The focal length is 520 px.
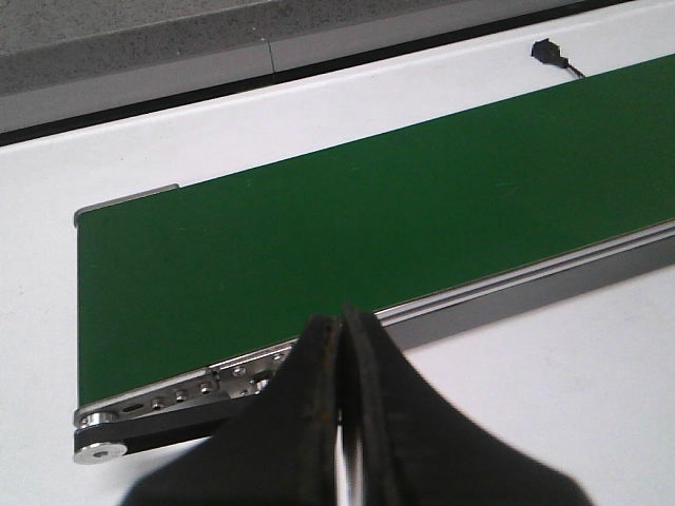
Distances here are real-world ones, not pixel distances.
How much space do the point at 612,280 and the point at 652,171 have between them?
0.281ft

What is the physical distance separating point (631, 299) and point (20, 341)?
18.23 inches

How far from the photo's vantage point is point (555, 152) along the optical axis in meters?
0.39

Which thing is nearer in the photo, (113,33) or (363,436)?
(363,436)

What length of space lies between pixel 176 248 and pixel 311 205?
99 mm

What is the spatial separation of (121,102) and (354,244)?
0.34 metres

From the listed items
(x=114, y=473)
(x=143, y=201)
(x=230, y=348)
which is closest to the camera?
(x=230, y=348)

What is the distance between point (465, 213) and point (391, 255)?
0.205ft

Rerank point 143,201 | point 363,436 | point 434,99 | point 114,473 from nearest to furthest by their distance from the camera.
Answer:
point 363,436
point 114,473
point 143,201
point 434,99

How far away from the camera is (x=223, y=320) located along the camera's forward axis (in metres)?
0.33

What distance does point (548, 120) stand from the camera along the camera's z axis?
1.340 feet

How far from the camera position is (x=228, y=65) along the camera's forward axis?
54.3 cm

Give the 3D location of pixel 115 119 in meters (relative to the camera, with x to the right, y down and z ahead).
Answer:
(-0.236, -0.117, 0.552)

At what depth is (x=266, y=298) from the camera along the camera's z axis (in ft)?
1.09

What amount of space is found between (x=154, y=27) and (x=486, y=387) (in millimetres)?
421

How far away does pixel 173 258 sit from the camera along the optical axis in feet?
1.17

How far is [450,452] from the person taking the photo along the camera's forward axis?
65 millimetres

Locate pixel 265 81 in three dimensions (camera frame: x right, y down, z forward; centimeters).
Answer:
(-8.0, -16.3, 56.9)

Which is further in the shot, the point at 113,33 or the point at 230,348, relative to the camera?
the point at 113,33

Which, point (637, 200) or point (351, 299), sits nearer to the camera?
point (351, 299)

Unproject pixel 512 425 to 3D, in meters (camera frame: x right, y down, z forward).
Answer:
(0.113, 0.128, 0.340)

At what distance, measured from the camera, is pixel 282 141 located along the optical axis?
1.688 feet

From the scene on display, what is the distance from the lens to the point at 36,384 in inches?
14.93
